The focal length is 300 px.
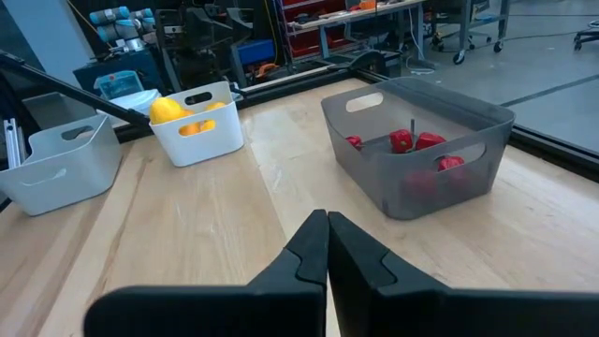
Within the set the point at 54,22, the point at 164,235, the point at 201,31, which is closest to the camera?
the point at 164,235

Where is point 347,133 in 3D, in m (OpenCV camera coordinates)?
(0.067, -0.052, 0.435)

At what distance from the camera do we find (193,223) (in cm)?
36.4

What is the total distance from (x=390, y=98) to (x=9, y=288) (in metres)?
0.510

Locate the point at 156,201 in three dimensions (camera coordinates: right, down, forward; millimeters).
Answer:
(-203, 45, 424)

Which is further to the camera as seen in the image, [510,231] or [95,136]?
[95,136]

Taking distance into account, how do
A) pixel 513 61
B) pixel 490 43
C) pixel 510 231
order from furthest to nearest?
pixel 490 43 > pixel 513 61 > pixel 510 231

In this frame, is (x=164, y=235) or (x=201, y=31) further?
(x=201, y=31)

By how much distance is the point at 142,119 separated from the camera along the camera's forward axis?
0.667 m

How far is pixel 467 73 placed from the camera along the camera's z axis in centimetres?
313.8

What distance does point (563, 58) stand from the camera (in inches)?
116.46

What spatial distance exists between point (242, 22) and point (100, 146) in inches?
12.33

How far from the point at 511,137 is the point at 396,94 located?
0.154m

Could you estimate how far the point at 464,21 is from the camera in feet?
11.140

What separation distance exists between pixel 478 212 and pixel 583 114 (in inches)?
98.31

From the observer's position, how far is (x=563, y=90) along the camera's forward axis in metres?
2.396

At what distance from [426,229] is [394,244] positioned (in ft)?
0.116

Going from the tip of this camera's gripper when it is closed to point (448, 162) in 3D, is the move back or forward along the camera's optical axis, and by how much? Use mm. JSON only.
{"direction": "forward", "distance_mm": 165}

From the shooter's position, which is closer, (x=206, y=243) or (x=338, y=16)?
(x=206, y=243)

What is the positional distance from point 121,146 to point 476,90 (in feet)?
9.624

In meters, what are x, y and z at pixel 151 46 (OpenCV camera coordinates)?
(-1.205, -0.991, 2.410)

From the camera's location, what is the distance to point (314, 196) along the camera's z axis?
362mm

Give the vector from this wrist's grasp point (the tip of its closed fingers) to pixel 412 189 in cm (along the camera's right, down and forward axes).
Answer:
(9.0, -0.1, 16.4)

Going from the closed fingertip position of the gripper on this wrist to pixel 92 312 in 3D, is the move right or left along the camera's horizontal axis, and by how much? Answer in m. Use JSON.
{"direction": "left", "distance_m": 0.035}

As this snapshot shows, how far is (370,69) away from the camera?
76.0 cm

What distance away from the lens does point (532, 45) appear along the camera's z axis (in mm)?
3458

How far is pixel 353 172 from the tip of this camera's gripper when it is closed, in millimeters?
258
